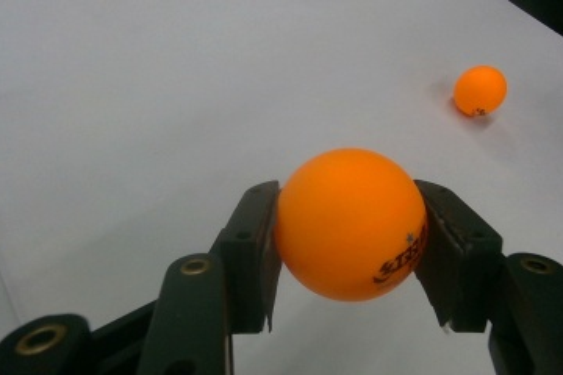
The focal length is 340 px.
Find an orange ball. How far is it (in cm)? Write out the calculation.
Position in the image: (479, 91)
Edges: (480, 66), (480, 114)
Size in the image = 114 − 66 = 48 px
Physical size ≈ 3.8 cm
Distance = focal length × physical size / size in the image = 340 × 3.8 / 48 = 26.9 cm
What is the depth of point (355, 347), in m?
0.17
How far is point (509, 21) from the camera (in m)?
0.41
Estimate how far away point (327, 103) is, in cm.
25.8
